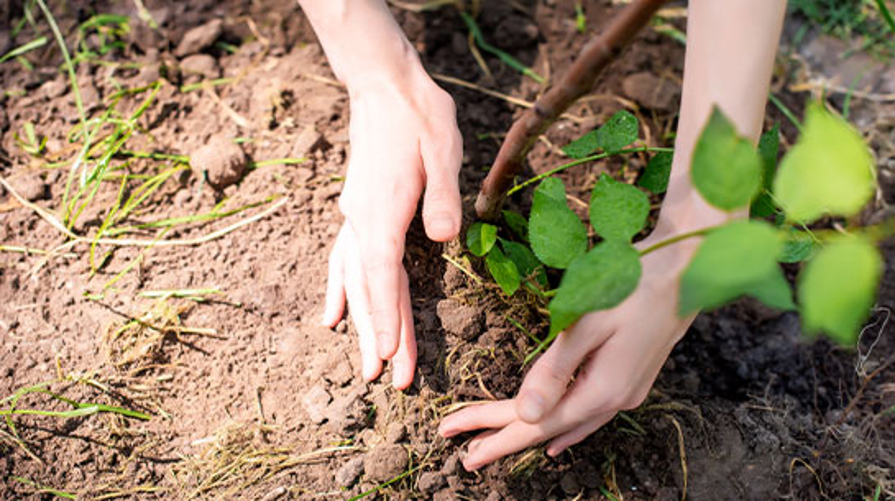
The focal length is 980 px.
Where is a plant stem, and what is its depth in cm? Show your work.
Location: (583, 161)
Opposite edges: (506, 193), (672, 148)
Apparent size = sqrt((672 - 506)**2 + (193 - 148)**2) = 172 px
Physical size ~ 9.9 cm
Depth = focal length * physical size / apparent size = 980 * 9.9 / 172 = 56.4 cm
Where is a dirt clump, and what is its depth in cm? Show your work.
Location: (220, 161)
Opposite edges: (192, 153), (245, 168)
Apparent size = sqrt((245 - 192)**2 + (168 - 153)**2) = 55 px
Physical size ~ 3.7 cm
Depth = focal length * physical size / apparent size = 980 * 3.7 / 55 = 65.9 cm
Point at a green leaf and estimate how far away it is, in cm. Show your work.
Location: (825, 170)
Opposite edges: (807, 222), (841, 119)
Apparent size = sqrt((841 - 807)**2 + (222 - 119)**2) = 108 px
Physical size ~ 4.0 cm
Depth = focal length * physical size / apparent size = 980 * 4.0 / 108 = 36.3 cm
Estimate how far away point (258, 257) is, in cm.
64.1
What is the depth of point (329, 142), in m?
0.675
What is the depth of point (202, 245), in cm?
64.8
